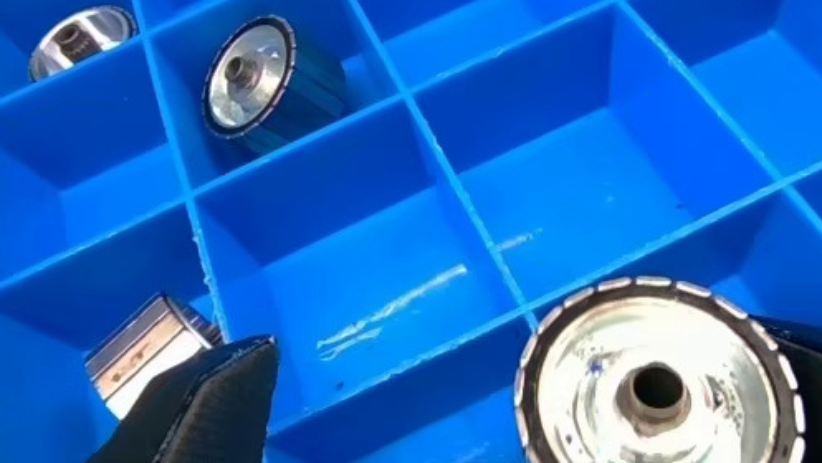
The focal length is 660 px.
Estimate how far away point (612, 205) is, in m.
0.15
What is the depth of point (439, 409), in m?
0.13
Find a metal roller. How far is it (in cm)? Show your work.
Location: (659, 407)
Opposite edges: (516, 415), (802, 415)
Apparent size = 802 - 516 = 286 px
Real size ≈ 3.4 cm
Depth = focal length × real size / apparent size = 660 × 3.4 / 286 = 7.8 cm
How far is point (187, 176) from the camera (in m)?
0.14
